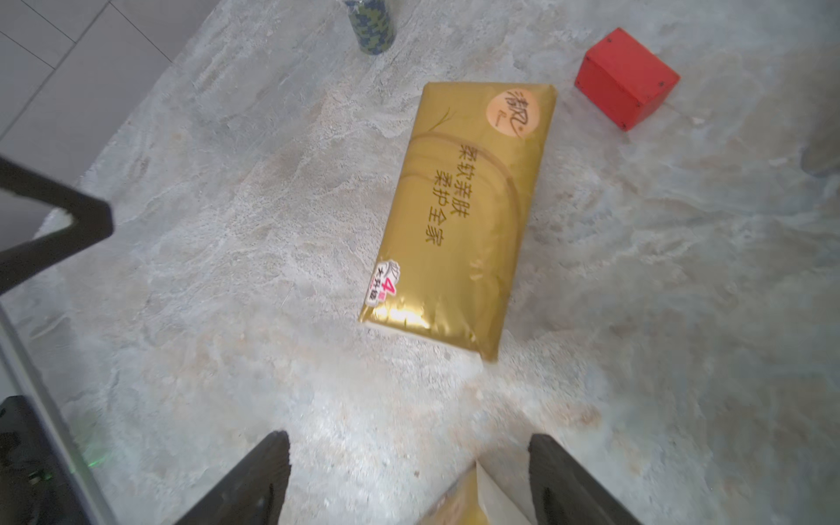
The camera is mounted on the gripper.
Suppose the image is a map with north at the bottom. Is the gold tissue pack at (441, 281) north of the small camouflage-patterned cylinder at (372, 24)?
Yes.
Working left-to-right across the frame, which of the red block at (625, 79) and the gold tissue pack gets handled last, the gold tissue pack or the red block at (625, 79)?
The red block.
In the OpenGL convention, where the camera looks down the negative z axis, which object has the more negative z value, the gold tissue pack or the small camouflage-patterned cylinder at (372, 24)?
The small camouflage-patterned cylinder.
If you widened the canvas to add room next to the red block at (625, 79) on the side away from the gold tissue pack, which edge would you extend, right or left?
Right.
Imagine walking toward the camera from a point far beyond both objects along its line of sight. Which would you reach first, the gold tissue pack or the small camouflage-patterned cylinder at (372, 24)?
The small camouflage-patterned cylinder.
